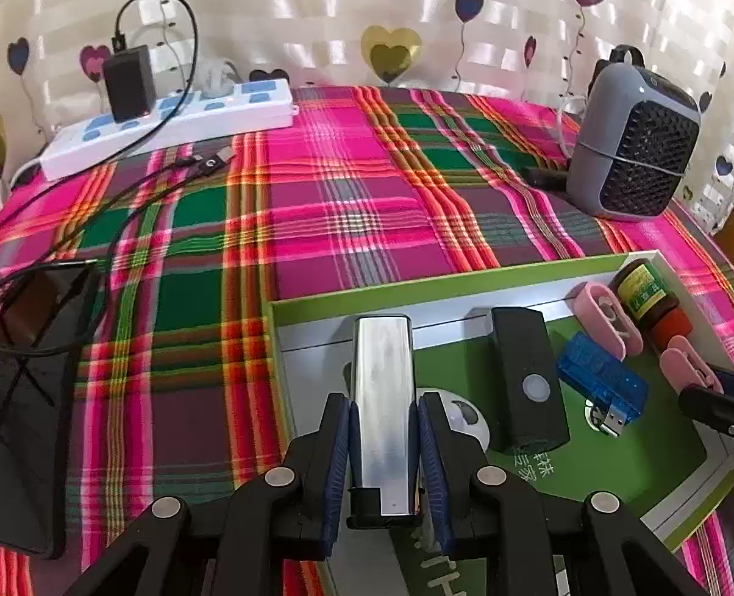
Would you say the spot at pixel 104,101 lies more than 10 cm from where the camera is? yes
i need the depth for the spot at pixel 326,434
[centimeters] Close to 9.2 cm.
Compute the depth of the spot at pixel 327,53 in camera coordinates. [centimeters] Roughly 35.2 cm from the viewpoint.
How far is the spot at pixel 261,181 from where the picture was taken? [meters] 0.245 m or so.
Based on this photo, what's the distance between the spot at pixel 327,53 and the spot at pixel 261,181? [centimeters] About 22.1 cm apart.
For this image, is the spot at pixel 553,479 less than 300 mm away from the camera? yes
